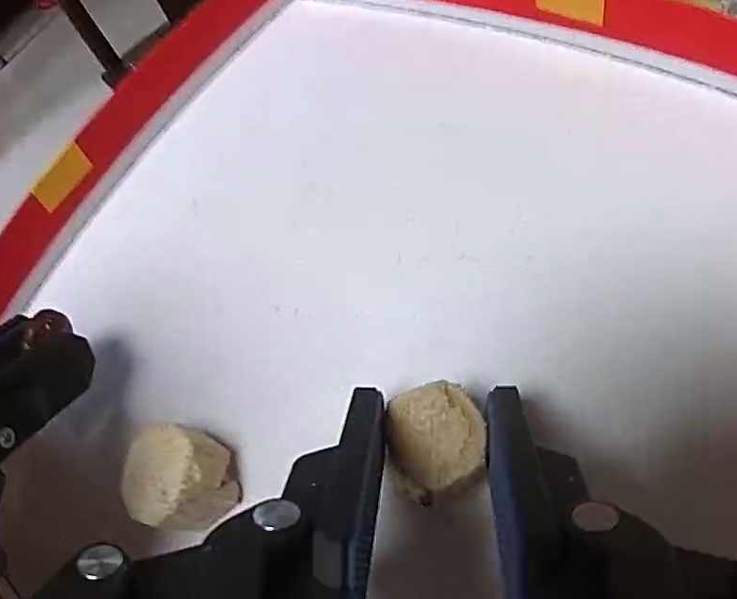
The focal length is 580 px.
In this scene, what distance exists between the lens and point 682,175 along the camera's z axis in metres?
0.142

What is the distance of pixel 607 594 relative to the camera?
0.064m

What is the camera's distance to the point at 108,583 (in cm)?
6.8

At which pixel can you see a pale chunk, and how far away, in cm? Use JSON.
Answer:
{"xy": [437, 440], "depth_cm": 11.3}

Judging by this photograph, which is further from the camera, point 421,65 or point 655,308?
point 421,65

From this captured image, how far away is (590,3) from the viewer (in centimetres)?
16.0

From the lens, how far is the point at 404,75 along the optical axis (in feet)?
0.627

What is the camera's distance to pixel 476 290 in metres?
0.146

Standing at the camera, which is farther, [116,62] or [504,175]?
[116,62]

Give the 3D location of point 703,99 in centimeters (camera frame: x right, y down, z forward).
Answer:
(10.2, -6.1, 15.0)

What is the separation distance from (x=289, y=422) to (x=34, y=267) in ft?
0.414

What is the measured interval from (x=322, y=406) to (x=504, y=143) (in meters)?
0.091

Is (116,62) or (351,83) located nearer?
(351,83)

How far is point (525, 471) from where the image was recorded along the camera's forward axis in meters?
0.090

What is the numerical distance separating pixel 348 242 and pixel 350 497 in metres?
0.090

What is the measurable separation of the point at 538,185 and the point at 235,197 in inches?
3.82

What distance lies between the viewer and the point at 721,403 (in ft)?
0.376

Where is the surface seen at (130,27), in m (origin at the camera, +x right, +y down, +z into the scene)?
(-1.079, -1.161, 2.216)
